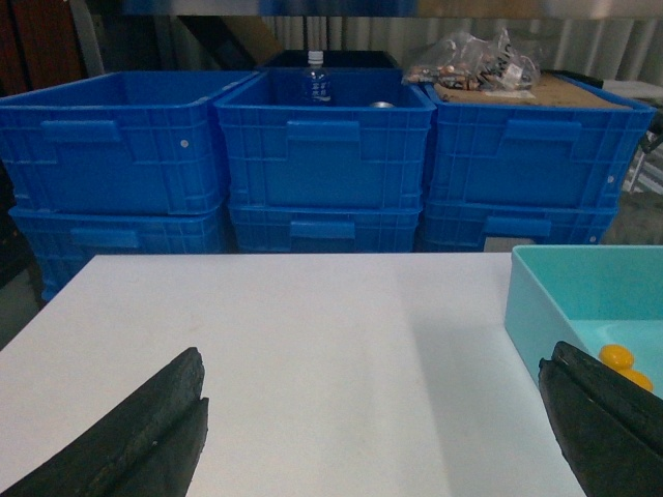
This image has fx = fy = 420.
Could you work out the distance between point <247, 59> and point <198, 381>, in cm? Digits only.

141.6

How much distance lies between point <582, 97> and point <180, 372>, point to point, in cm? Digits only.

83.1

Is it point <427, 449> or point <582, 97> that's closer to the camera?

point <427, 449>

